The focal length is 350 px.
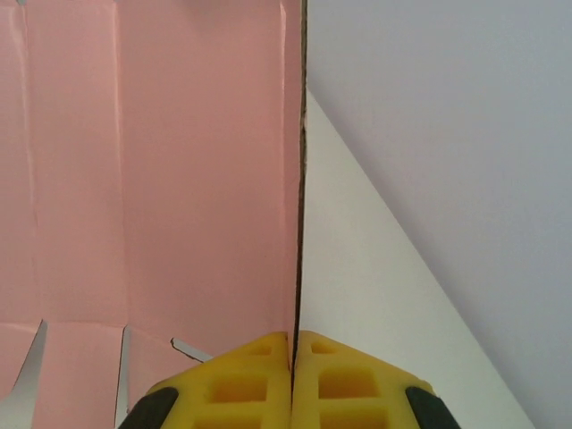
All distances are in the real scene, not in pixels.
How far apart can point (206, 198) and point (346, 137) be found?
47.3 centimetres

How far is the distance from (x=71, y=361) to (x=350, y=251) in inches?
12.91

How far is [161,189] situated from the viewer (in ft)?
0.455

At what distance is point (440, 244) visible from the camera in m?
0.526

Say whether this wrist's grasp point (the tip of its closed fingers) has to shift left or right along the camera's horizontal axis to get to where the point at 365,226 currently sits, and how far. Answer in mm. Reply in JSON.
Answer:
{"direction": "right", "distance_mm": 104}

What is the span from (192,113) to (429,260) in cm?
49.3

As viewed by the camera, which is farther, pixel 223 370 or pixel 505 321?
pixel 505 321

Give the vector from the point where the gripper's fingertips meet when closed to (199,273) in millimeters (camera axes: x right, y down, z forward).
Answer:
(-36, -12, 46)

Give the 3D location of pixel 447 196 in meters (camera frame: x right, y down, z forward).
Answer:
(0.229, -0.025, 0.498)

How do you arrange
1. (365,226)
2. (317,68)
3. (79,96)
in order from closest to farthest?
1. (79,96)
2. (365,226)
3. (317,68)

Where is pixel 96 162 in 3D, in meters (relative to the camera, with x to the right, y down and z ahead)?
(-0.075, -0.020, 0.136)

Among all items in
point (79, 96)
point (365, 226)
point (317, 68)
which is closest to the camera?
point (79, 96)

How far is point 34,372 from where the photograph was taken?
13.5cm

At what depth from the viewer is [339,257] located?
40.4 centimetres

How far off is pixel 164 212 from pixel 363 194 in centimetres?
39.9

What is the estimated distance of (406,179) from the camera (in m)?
0.531

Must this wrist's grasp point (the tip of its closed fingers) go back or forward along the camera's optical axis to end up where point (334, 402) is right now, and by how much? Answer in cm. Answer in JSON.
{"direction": "back", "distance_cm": 3.4}

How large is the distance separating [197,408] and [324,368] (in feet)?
0.086

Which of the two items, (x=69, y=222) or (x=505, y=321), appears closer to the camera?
(x=69, y=222)

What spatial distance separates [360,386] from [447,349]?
0.442 meters

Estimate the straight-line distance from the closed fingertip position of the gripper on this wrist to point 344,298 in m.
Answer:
0.294

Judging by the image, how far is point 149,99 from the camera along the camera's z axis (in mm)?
136

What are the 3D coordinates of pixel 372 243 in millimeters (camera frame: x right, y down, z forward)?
(111, 39, 458)

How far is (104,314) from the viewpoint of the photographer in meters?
0.142

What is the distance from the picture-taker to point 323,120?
1.784 ft

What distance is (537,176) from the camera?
42.0cm

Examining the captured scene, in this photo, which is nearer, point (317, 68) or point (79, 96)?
point (79, 96)
